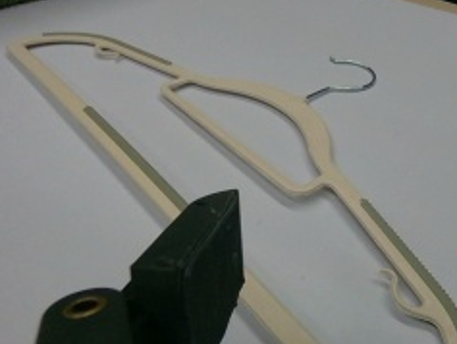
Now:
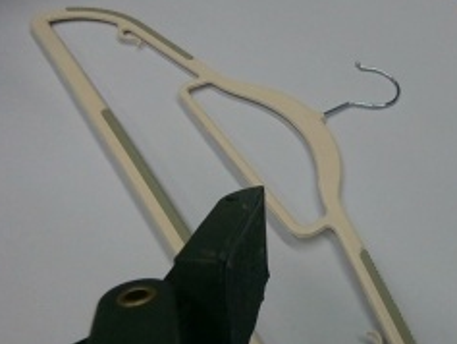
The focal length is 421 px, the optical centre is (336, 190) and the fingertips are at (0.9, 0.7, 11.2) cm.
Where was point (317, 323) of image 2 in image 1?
[326, 269]
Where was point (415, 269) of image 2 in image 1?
[419, 214]
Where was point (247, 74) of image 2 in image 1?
[227, 73]
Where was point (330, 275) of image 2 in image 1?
[333, 225]
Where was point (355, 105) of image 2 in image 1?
[335, 89]
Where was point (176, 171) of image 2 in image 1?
[165, 155]
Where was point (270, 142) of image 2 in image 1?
[257, 123]
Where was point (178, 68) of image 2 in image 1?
[157, 73]
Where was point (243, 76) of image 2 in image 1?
[223, 75]
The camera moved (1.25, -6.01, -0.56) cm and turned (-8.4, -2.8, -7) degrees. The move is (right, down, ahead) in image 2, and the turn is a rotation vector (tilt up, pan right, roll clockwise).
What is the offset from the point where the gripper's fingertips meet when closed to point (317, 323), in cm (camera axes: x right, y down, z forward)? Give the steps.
Match in image 1: (326, 269)
Lens distortion: small
Without the rotation = (326, 269) rotated by (8.4, 2.8, 7) degrees = (341, 206)
Disparity in y = 206 - 323 = -117 px
Pixels from centre = 206 - 190 = 16 px
Depth = (focal length × move down - pixels from centre × move ahead) / disparity = (421 × (-6.01) - 16 × (-0.56)) / (-117) = (-2530.21 - (-8.96)) / (-117) = -2521.25 / (-117) = 21.5 cm
Right of the camera = (x - centre x) × depth / focal length = (317 - 336) × 21.5 / 421 = -1.0 cm
Down from the camera = (y - centre y) × depth / focal length = (323 - 190) × 21.5 / 421 = 6.8 cm
Offset = (right, down, depth) - fingertips = (-1.0, 6.8, 21.5) - (0.9, 0.7, 11.2) = (-1.9, 6.1, 10.3) cm
If I closed now, would that point be between the fingertips? no
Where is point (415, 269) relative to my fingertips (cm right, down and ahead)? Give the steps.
Match in image 1: (419, 214)
Lens distortion: small
Without the rotation = (419, 214) rotated by (8.4, 2.8, 7) degrees = (441, 164)
Disparity in y = 164 - 269 = -105 px
Pixels from centre = 164 - 190 = -26 px
Depth = (focal length × move down - pixels from centre × move ahead) / disparity = (421 × (-6.01) - (-26) × (-0.56)) / (-105) = (-2530.21 - 14.56) / (-105) = -2544.77 / (-105) = 24.2 cm
Right of the camera = (x - centre x) × depth / focal length = (415 - 336) × 24.2 / 421 = 4.5 cm
Down from the camera = (y - centre y) × depth / focal length = (269 - 190) × 24.2 / 421 = 4.5 cm
Offset = (right, down, depth) - fingertips = (4.5, 4.5, 24.2) - (0.9, 0.7, 11.2) = (3.6, 3.8, 13.0) cm
If I closed now, would that point be between the fingertips? no
